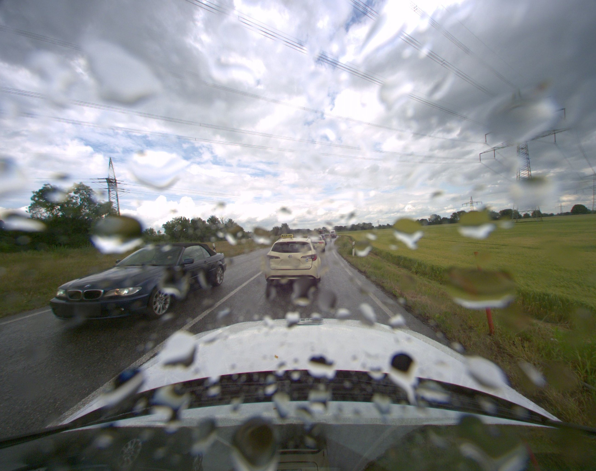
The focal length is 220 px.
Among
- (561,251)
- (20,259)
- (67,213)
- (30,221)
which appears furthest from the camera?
(30,221)

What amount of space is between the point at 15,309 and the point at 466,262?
701 inches

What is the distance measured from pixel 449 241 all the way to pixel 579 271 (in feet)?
77.5

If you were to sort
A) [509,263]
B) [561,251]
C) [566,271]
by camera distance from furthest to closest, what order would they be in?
[561,251] → [509,263] → [566,271]

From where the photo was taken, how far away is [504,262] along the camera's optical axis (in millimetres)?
12064

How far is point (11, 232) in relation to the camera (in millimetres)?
33109

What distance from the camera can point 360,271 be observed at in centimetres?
896

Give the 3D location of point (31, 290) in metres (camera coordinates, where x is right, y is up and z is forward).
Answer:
(-9.69, -1.99, 7.99)

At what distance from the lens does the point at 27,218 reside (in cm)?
4158

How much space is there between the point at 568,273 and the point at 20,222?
68859 mm

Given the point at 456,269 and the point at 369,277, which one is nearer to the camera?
the point at 369,277

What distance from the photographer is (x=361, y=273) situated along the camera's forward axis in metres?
8.68

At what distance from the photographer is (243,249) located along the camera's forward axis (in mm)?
24952

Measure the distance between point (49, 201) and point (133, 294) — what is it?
5333 centimetres

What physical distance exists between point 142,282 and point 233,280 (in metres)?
3.28

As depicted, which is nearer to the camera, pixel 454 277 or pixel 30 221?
pixel 454 277

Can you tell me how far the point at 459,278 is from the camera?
9151 millimetres

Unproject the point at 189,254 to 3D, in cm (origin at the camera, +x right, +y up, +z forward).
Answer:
(-380, -68, 751)

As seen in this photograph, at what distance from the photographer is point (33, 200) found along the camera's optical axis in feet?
126

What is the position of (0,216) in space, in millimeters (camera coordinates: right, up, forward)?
(-49045, 2859, 36292)

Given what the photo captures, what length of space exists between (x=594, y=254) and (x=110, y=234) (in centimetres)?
7171

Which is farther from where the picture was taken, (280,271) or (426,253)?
(426,253)

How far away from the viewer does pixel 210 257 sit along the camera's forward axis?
6593mm
